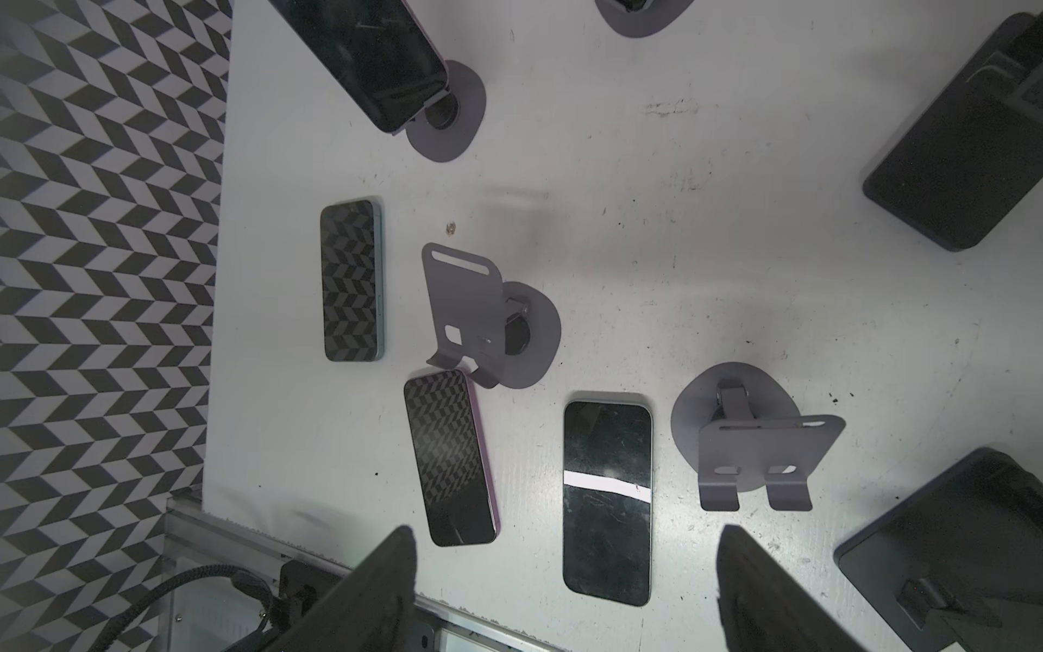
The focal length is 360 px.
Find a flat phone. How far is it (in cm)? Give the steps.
Position in the image: (605, 497)
Endpoints: (562, 501), (651, 501)
Size in the image = 651 − 562 = 89 px
True size ≈ 7.0 cm
Depth = focal length × true size / size in the image = 360 × 7.0 / 89 = 28.3 cm
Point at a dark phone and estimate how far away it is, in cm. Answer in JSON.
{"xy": [372, 55], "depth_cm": 26.2}
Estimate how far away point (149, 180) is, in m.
0.416
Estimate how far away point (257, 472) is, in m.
0.424
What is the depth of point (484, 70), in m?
0.331
